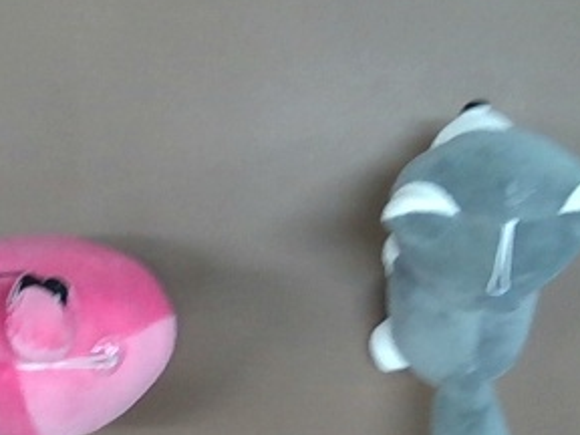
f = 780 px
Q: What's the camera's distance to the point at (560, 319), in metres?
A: Roughly 0.62 m.
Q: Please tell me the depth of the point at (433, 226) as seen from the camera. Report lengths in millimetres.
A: Roughly 455 mm.
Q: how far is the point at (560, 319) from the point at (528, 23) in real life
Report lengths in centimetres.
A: Roughly 22 cm.
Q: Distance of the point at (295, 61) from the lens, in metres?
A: Roughly 0.60 m.
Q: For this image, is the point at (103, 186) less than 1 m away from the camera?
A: Yes.
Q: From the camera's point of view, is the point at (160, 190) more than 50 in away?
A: No.
